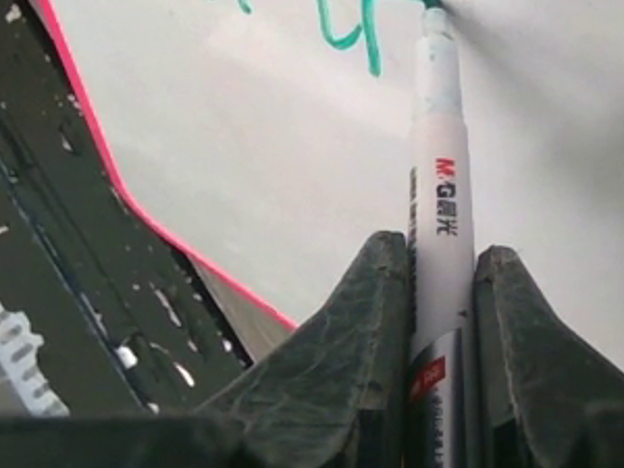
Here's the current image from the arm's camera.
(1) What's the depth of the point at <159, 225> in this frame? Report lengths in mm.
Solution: 425mm
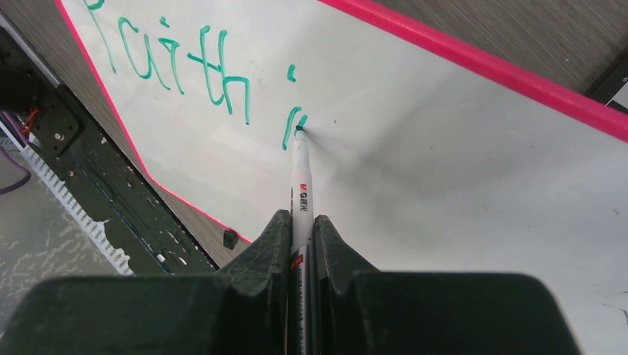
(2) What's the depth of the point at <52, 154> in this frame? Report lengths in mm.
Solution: 450mm
